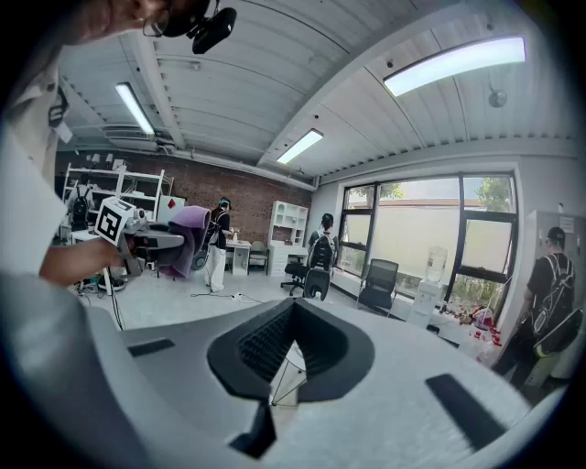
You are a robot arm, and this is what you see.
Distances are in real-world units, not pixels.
Length of the straight line joining point (341, 147) and point (283, 180)?
My estimate is 1.9 m.
How far away from the viewer does point (355, 190) sit?
Approximately 3.4 m.
Verify: point (341, 147) has smaller depth from the camera than point (247, 176).
yes
Range to point (336, 187)?
Approximately 3.6 m.
Is point (171, 212) nearer than 3.7 m to the camera or not?
yes
Report the depth value at point (283, 180).
Depth: 3.7 m.
Distance from point (171, 212) to point (247, 176)?
About 2.1 m.
If I'm looking through this camera, how far away is point (409, 218)?
Its depth is about 2.2 m.
